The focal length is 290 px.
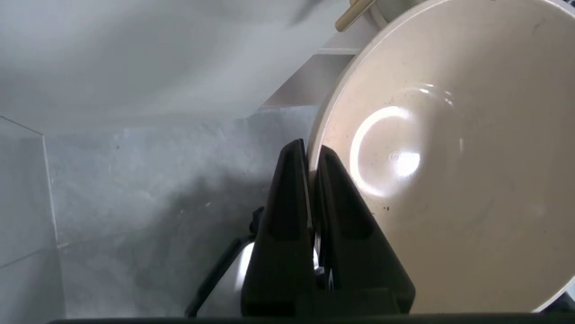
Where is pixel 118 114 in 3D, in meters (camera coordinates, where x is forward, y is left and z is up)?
(0.420, 0.244, 0.072)

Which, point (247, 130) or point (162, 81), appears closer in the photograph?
point (162, 81)

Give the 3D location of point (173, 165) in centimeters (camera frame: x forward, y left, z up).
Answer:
(68.9, 26.8, -0.1)

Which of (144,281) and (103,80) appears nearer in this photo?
(103,80)

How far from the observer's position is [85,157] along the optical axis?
24.20 inches

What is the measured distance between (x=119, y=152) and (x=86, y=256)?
0.749 ft

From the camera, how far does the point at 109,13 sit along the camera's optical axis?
192mm

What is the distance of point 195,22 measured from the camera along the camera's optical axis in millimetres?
224

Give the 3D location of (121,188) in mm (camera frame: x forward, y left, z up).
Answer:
(641, 364, -52)

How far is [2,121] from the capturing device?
35.2cm

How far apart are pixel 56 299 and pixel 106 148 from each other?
308 millimetres

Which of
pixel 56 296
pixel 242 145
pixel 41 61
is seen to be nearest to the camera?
pixel 41 61

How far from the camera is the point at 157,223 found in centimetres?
66.9

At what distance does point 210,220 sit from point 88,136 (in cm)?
32.2

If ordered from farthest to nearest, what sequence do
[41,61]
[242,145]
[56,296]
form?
1. [242,145]
2. [56,296]
3. [41,61]

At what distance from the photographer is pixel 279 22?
25.2 cm

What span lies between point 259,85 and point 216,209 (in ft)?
1.311

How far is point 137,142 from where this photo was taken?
0.658 m

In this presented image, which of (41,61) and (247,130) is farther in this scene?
(247,130)

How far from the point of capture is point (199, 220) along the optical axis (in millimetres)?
707

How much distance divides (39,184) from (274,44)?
563 mm

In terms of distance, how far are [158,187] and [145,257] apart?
0.159 m

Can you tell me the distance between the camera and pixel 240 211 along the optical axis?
2.458 feet
